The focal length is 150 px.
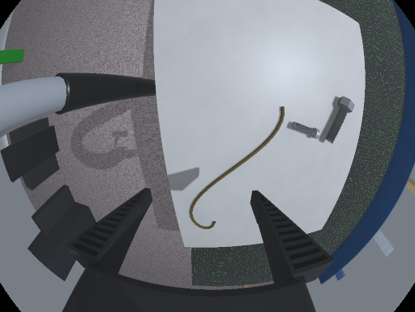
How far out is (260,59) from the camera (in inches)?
7.42

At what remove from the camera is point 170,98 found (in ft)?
0.713

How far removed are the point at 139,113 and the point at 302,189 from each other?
1.105 m

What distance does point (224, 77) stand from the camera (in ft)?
0.668

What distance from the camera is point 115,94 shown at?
36.3 cm

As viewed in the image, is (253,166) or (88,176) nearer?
(253,166)

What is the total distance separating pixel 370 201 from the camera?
326 millimetres

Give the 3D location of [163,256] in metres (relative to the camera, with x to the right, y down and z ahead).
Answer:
(-0.637, 1.471, 1.821)

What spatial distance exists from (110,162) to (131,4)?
139.1 centimetres

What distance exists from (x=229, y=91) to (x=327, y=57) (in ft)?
0.683

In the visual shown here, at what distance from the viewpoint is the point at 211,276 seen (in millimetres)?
468

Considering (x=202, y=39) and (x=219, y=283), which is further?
(x=219, y=283)

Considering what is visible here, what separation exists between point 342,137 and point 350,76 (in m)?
0.133

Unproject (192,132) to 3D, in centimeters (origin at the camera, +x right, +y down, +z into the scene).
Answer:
(-2.4, -3.7, 23.9)

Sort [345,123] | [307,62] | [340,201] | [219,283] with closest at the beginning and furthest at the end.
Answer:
[307,62] → [345,123] → [340,201] → [219,283]

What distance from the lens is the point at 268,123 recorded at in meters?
0.230

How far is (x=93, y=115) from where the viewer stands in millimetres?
1019
